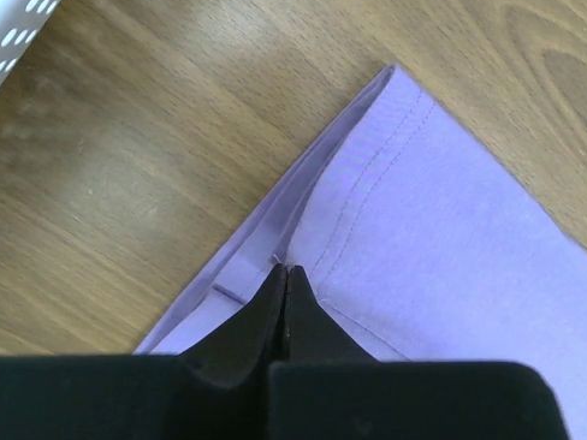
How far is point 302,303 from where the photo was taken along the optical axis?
4.28 inches

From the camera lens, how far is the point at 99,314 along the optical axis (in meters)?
0.193

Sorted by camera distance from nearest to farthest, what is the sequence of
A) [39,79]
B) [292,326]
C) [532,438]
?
[532,438] < [292,326] < [39,79]

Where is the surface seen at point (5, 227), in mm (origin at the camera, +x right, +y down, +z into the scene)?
(-109, 3, 179)

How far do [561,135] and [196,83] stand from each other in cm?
14.8

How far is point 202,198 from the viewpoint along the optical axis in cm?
18.4

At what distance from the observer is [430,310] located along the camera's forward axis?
8.08 inches

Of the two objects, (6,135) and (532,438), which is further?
(6,135)

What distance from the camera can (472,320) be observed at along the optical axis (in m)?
0.209

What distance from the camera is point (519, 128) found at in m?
0.188

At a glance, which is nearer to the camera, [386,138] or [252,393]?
[252,393]

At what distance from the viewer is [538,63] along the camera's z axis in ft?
0.596

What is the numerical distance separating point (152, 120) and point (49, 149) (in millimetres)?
39

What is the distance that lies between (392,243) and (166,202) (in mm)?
92

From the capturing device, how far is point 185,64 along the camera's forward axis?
169 millimetres

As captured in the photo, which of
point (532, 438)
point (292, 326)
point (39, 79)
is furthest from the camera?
point (39, 79)

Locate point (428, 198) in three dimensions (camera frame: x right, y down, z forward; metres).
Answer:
(0.055, -0.009, 0.190)

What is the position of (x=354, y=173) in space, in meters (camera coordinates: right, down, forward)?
(0.024, -0.018, 0.184)

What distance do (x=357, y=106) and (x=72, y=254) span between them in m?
0.124

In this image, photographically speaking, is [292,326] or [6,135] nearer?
[292,326]

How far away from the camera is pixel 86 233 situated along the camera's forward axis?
18.3 cm

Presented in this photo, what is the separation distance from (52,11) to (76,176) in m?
0.057

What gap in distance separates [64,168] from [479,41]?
163 millimetres
